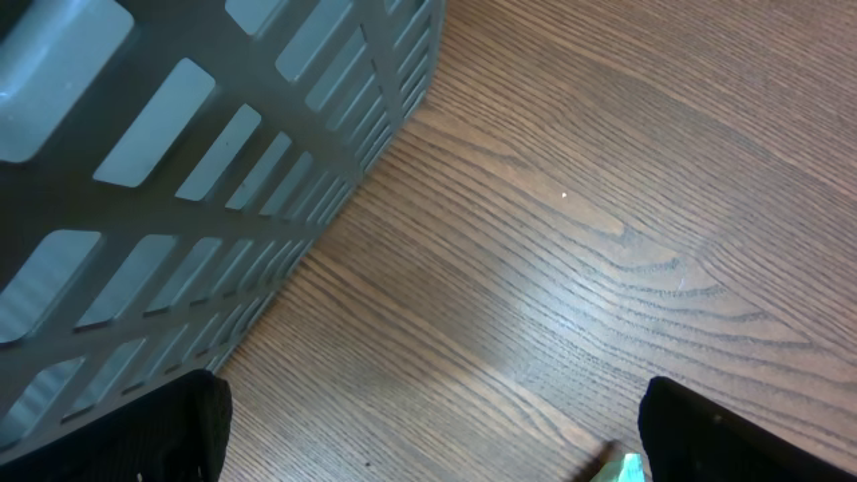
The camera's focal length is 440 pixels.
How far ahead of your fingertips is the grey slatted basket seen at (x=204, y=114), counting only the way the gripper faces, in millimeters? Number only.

34

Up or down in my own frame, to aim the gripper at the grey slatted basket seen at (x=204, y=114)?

up

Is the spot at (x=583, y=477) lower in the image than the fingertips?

yes

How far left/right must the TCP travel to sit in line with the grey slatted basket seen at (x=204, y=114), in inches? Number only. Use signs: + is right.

-2.1

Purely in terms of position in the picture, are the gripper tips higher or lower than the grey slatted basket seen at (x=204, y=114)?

lower

